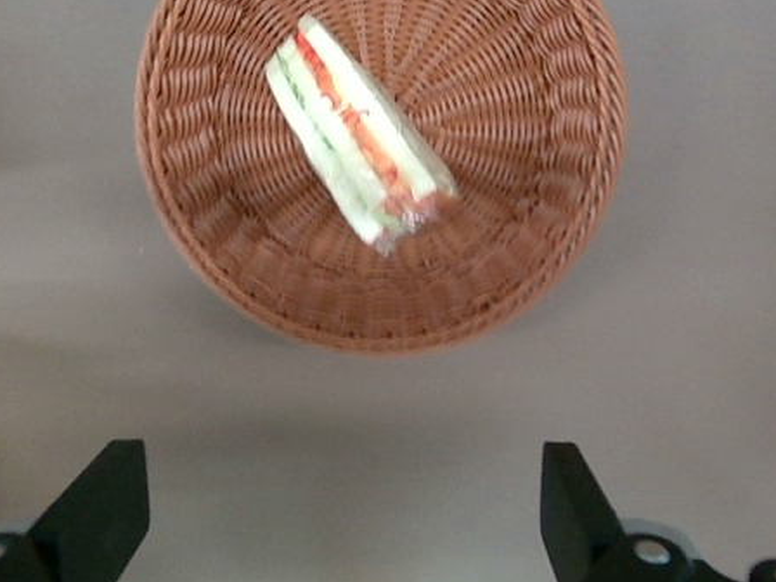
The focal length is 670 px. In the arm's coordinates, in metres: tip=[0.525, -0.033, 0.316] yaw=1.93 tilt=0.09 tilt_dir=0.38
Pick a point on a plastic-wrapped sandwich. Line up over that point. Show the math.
Plastic-wrapped sandwich: pixel (388, 182)
Spot straight below the gripper: (372, 248)
Offset right in the image ~ 0.009 m
Offset up in the image ~ 0.032 m
Image right, in the arm's axes = (cos(yaw), sin(yaw)) = (cos(1.93), sin(1.93)) = (-0.352, 0.936)
Image up, in the arm's axes = (-sin(yaw), cos(yaw)) = (-0.936, -0.352)
Move = offset right * image right + offset up * image up = 0.009 * (-0.352, 0.936) + 0.032 * (-0.936, -0.352) = (-0.033, -0.003) m
Target = tip + move = (0.525, -0.033) + (-0.033, -0.003) = (0.492, -0.036) m
Distance to move = sqrt((-0.033)**2 + (-0.003)**2) = 0.033 m
Lined up already (within 0.02 m)? 0.033 >= 0.02, so no
